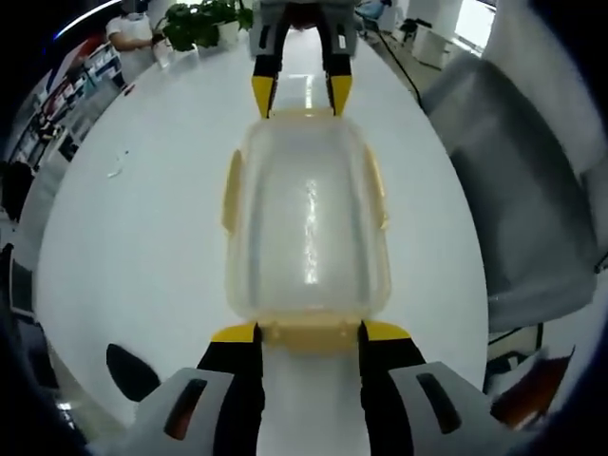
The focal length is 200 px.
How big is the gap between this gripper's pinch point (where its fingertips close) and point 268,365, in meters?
0.084

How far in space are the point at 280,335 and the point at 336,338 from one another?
3.4 centimetres

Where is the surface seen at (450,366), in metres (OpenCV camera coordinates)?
(0.154, 0.149, 0.138)

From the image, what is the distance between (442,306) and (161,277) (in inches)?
12.02

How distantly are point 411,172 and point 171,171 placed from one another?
0.332 metres

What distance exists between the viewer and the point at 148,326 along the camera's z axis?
15.4 centimetres

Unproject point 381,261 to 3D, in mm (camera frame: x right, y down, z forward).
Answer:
(68, 31, 180)

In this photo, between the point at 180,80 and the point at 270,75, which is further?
the point at 180,80

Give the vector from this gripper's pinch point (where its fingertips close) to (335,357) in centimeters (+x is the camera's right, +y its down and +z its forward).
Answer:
(2.7, 6.5, 2.8)

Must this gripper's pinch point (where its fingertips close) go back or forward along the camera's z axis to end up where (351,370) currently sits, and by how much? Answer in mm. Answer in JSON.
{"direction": "forward", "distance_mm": 23}

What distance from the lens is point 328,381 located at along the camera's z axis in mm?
143

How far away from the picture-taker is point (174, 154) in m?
0.247

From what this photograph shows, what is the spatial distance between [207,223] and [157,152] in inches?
7.89

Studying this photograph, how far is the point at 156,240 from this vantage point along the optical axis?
0.635ft

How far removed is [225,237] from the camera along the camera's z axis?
0.195 m

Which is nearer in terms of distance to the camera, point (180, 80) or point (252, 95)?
point (252, 95)

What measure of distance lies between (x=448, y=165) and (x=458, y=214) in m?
0.083

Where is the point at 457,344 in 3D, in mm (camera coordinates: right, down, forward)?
(162, 127, 147)

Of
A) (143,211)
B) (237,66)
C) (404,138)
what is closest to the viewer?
(143,211)

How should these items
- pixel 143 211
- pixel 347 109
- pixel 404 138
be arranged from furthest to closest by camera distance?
pixel 347 109 > pixel 404 138 > pixel 143 211

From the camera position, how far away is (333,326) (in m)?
0.108

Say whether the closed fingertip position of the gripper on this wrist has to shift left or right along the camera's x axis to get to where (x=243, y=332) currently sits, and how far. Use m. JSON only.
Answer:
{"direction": "left", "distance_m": 0.031}

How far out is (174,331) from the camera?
0.156m

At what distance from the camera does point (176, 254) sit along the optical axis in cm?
18.8

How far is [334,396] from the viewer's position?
0.136 m

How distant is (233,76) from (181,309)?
477 mm

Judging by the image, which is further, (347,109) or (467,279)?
(347,109)
